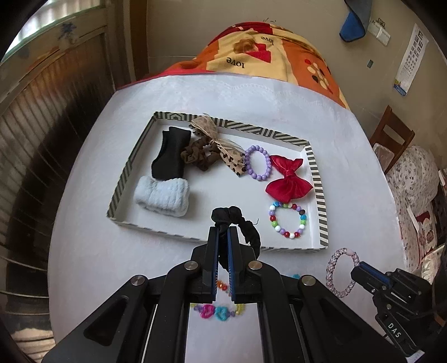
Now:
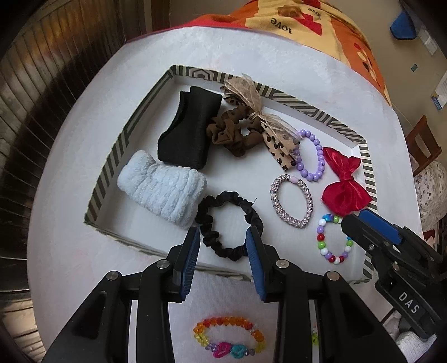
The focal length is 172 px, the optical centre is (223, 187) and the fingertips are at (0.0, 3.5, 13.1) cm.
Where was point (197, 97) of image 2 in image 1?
[173, 134]
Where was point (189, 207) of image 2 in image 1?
[183, 198]
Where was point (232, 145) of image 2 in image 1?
[197, 163]
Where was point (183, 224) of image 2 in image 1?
[182, 209]
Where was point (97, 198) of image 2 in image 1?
[114, 202]
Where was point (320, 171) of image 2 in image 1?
[267, 172]
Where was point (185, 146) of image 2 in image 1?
[169, 166]
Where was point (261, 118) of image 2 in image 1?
[216, 143]
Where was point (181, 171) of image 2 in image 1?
[173, 181]
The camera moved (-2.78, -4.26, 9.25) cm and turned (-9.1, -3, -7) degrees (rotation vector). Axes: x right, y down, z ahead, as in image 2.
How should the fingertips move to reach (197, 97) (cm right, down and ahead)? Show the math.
In image 1: (173, 134)
Lens distortion: too large to triangulate
Depth by eye ≈ 17.6 cm
Right of the camera ≈ -3.0 cm
Down from the camera ≈ -10.2 cm
From the fingertips = (right, down, depth) − fingertips = (-3.0, -10.2, 17.6) − (0.0, 3.5, 13.1) = (-3.0, -13.7, 4.5) cm
Between the fingers? no
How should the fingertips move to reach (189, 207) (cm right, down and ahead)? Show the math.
In image 1: (183, 198)
Lens distortion: small
Corrected for the turn = (183, 198) rotated by (9.1, 3, 7) degrees = (193, 166)
Disparity in y = 166 − 207 = -41 px
Pixels from centre = 166 − 187 = -21 px
Depth = (focal length × move down − pixels from centre × move ahead) / disparity = (172 × (-4.26) − (-21) × 9.25) / (-41) = (-732.72 − (-194.25)) / (-41) = -538.47 / (-41) = 13.1 cm
Right of the camera = (x − centre x) × depth / focal length = (189 − 223) × 13.1 / 172 = -2.6 cm
Down from the camera = (y − centre y) × depth / focal length = (207 − 187) × 13.1 / 172 = 1.5 cm
From the fingertips = (right, down, depth) − fingertips = (-2.6, 1.5, 13.1) − (0.0, 3.5, 13.1) = (-2.6, -2.0, 0.0) cm
Between the fingers? maybe
